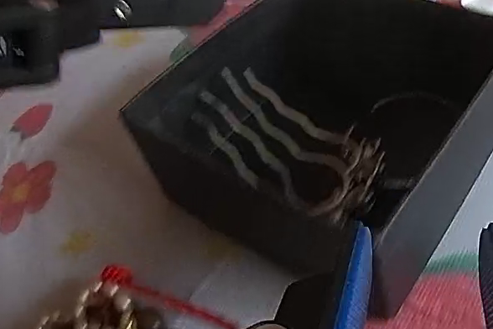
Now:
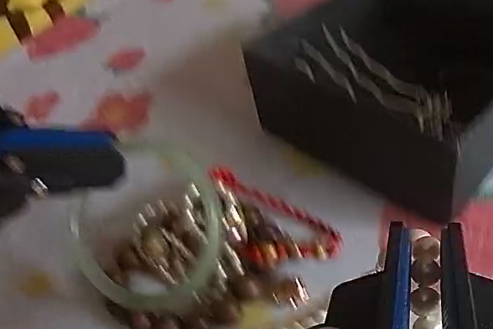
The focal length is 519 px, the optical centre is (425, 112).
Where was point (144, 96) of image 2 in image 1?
[49, 164]
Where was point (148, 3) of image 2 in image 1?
hidden
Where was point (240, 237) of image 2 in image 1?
out of view
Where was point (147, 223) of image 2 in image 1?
out of view
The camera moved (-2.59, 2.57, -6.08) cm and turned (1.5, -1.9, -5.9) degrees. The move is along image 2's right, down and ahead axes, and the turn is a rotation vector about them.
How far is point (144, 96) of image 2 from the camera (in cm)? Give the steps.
Match in image 1: (49, 164)
Lens distortion: too large to triangulate
Estimated depth ≈ 30.8 cm
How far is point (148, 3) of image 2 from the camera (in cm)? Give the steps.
Match in image 1: hidden, so can't triangulate
Estimated depth ≈ 40.5 cm
